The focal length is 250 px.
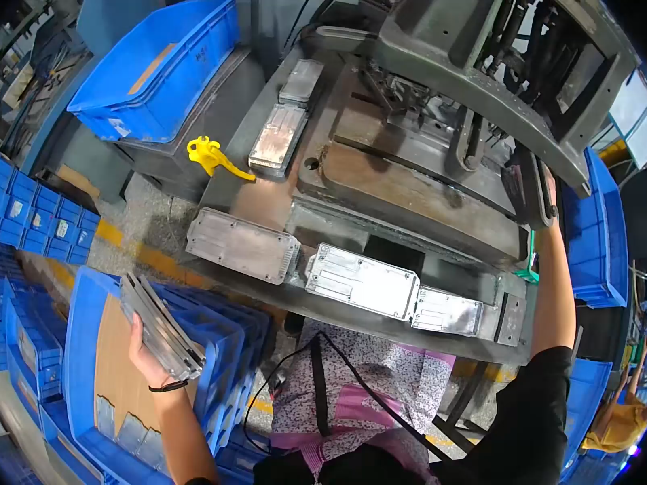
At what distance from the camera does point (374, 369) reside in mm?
536

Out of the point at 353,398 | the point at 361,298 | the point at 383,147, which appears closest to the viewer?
the point at 361,298

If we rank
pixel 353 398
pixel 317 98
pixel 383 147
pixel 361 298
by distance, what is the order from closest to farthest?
1. pixel 361 298
2. pixel 383 147
3. pixel 353 398
4. pixel 317 98

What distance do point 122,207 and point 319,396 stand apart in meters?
1.545

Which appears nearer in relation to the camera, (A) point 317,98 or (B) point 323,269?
(B) point 323,269

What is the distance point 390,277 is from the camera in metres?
0.337

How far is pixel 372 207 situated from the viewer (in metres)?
0.387

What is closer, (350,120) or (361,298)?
(361,298)

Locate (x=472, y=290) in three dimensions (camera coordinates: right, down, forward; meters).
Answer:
(0.333, 0.105, 0.475)

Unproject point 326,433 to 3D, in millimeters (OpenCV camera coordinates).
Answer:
(11, 353, 361)

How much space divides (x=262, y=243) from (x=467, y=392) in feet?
3.630

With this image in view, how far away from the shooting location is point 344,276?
33.2cm

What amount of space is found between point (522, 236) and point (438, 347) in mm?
255

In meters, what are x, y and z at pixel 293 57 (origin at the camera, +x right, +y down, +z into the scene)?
(-0.068, -0.456, 0.486)

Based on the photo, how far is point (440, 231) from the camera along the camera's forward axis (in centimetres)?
36.8

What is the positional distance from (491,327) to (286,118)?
24.58 inches

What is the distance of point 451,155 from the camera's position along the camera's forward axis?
0.204 m

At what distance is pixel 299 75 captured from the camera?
1.569 feet

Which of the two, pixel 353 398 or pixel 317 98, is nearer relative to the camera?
pixel 353 398

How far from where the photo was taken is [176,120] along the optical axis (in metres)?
0.514

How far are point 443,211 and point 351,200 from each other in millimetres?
147

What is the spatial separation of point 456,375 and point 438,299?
103.7 centimetres

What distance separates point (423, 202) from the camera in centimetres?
34.7
